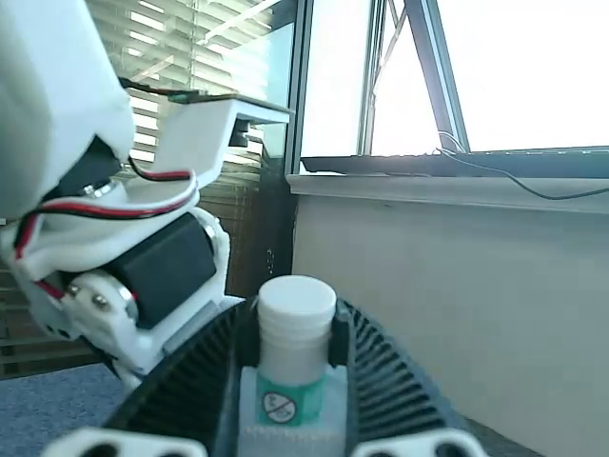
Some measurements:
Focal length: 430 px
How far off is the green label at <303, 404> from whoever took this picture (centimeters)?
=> About 11.9 centimeters.
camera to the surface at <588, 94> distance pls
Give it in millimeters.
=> About 727 millimeters.
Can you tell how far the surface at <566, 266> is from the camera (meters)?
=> About 0.396 meters.
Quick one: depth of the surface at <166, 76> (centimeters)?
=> About 64.3 centimeters.
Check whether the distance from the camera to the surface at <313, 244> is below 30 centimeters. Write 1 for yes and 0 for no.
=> 0
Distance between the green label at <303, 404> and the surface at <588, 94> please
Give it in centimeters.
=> About 81.3 centimeters.
